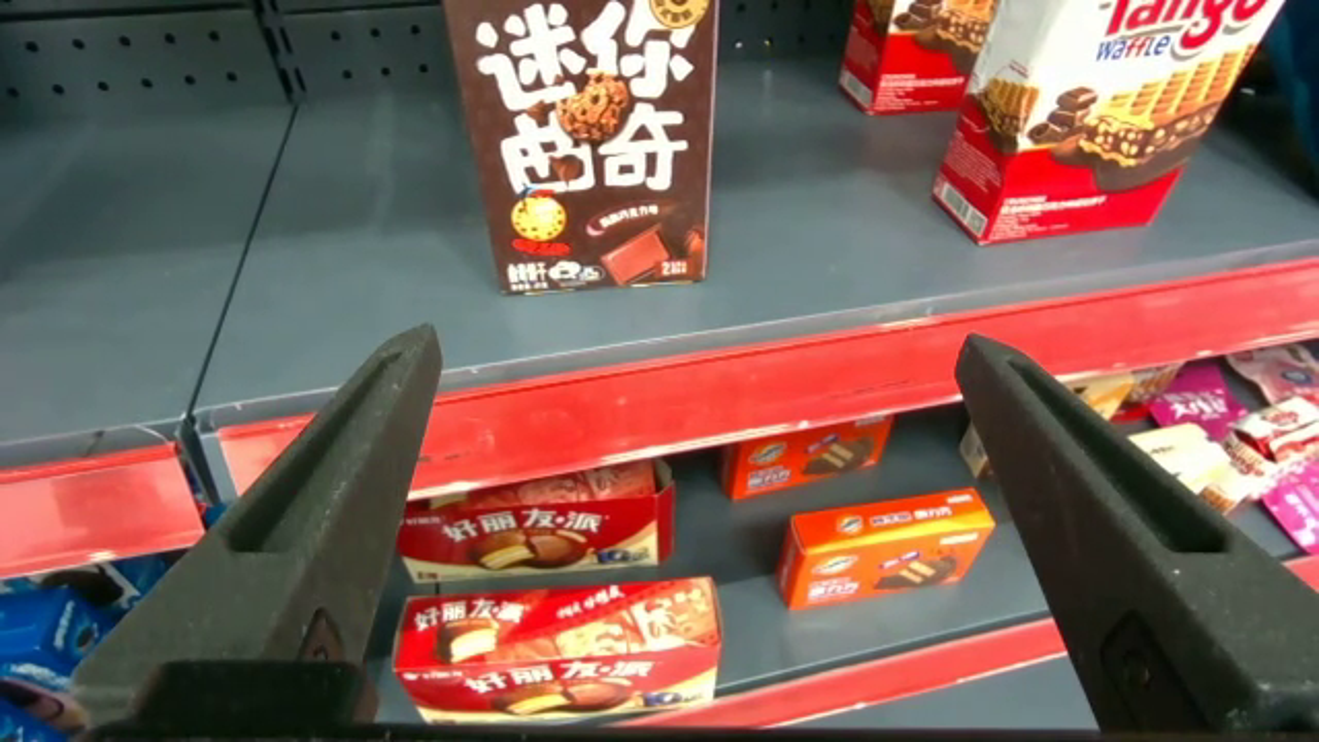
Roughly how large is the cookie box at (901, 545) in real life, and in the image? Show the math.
Physical size ≈ 18.4 cm
Edge pixels: (779, 564), (989, 532)
Apparent size = sqrt((989 - 779)^2 + (564 - 532)^2) = 212 px
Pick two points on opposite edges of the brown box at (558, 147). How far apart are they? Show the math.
Physical size ≈ 8.7 cm
Edge pixels: (475, 147), (709, 147)
Apparent size = 709 - 475 = 234 px
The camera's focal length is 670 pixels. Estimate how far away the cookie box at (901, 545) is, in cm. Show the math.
Distance from the camera = focal length * physical size / apparent size = 670 * 18.4 / 212 = 58.2 cm
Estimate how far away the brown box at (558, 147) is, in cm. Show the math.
Distance from the camera = focal length * physical size / apparent size = 670 * 8.7 / 234 = 24.9 cm
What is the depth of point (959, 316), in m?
0.287
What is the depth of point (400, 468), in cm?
10.1
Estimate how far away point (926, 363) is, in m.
0.290
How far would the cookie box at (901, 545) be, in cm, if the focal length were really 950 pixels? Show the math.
Distance from the camera = focal length * physical size / apparent size = 950 * 18.4 / 212 = 82.5 cm
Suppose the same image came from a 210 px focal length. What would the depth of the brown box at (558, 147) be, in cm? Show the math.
Distance from the camera = focal length * physical size / apparent size = 210 * 8.7 / 234 = 7.8 cm
